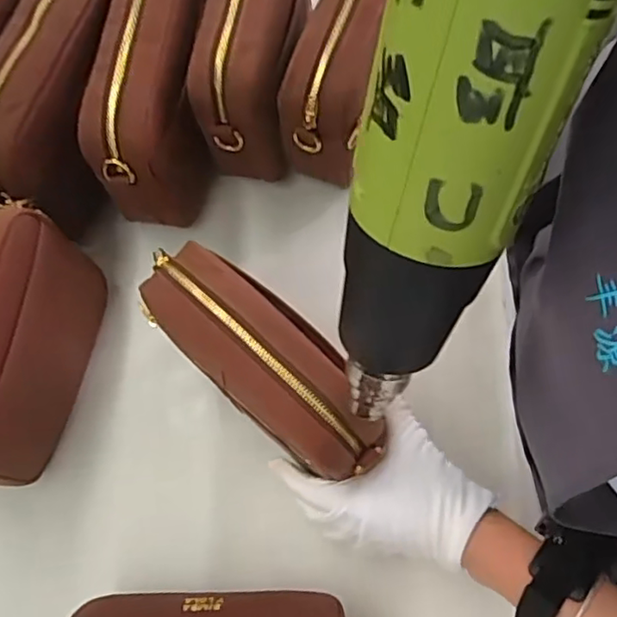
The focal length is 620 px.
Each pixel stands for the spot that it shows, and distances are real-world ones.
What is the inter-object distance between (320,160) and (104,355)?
0.803 feet

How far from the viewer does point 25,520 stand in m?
0.508

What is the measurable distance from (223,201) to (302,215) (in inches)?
2.79

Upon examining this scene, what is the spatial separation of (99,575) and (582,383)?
0.397m

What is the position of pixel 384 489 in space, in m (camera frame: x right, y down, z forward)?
(0.050, 0.120, 0.392)

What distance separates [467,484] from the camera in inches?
15.25

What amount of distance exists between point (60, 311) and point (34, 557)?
0.198 m

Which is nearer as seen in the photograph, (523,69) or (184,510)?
(523,69)

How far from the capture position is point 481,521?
374 mm

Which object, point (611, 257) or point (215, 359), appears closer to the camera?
point (611, 257)

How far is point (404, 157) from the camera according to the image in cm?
22.6

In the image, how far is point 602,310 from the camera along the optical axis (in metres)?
0.229

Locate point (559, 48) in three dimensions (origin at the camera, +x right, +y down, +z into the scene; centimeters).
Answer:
(7.7, -7.7, 19.5)

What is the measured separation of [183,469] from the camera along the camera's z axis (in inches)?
19.26

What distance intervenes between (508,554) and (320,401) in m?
0.155

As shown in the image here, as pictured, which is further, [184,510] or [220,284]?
[184,510]

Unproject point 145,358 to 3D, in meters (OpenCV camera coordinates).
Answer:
(-0.133, 0.046, 0.529)

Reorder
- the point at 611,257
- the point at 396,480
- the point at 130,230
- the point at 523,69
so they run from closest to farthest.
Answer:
the point at 523,69 < the point at 611,257 < the point at 396,480 < the point at 130,230

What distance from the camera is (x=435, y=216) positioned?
0.767ft

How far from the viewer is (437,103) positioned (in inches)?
8.29

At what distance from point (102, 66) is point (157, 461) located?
293 millimetres

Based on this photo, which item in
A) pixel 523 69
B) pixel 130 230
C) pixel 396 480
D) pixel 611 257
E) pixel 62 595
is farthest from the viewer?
pixel 130 230

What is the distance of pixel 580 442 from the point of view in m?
0.243
